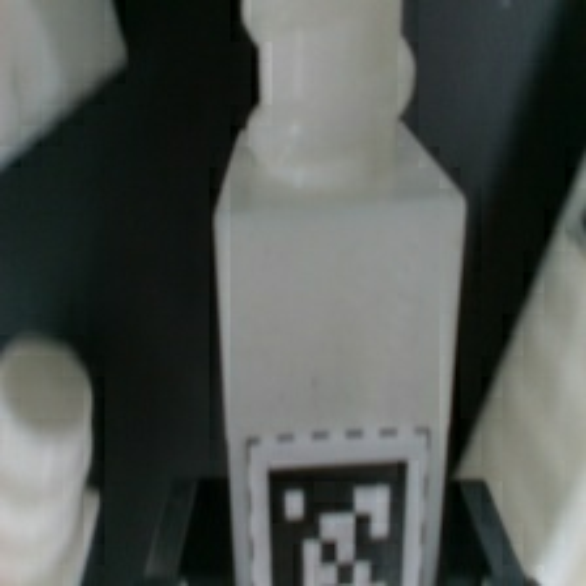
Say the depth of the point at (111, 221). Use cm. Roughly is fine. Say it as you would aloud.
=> Eleven centimetres.
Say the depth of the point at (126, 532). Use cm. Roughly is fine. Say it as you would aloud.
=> Thirteen centimetres.
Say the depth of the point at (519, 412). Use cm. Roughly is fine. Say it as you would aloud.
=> Eleven centimetres.
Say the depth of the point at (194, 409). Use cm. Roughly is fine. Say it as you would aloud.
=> Twelve centimetres.
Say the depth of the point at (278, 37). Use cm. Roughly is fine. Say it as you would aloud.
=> Six centimetres.
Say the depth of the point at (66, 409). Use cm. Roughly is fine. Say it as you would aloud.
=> Ten centimetres.
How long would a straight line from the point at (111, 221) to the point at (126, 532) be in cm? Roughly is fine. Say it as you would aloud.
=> Six centimetres.
